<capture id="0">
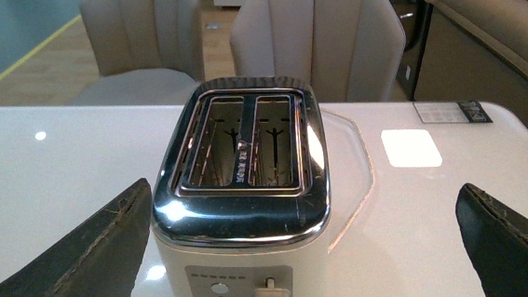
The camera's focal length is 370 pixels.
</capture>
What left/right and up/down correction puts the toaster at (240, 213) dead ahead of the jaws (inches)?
left by 1.3, then down by 5.6

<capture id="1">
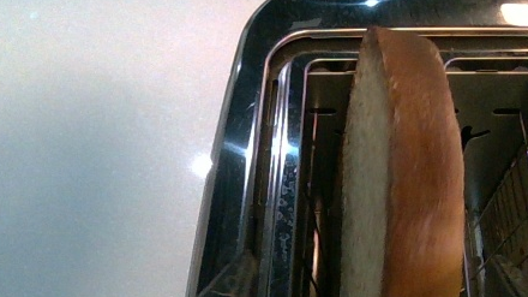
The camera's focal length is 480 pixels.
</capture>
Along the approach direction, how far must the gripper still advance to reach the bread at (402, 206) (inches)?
0.4

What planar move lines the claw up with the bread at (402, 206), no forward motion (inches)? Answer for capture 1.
right by 0.3, then up by 0.4

